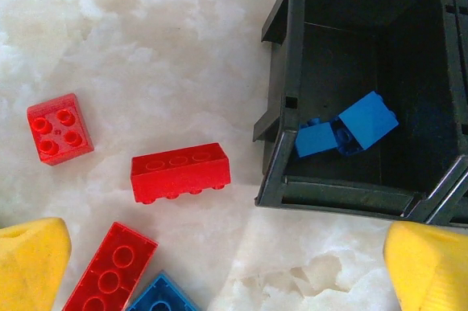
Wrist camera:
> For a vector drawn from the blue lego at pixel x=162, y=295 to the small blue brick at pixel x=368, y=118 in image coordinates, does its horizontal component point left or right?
right
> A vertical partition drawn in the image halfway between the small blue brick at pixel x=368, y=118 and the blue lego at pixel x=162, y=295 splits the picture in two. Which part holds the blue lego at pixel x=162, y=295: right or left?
left
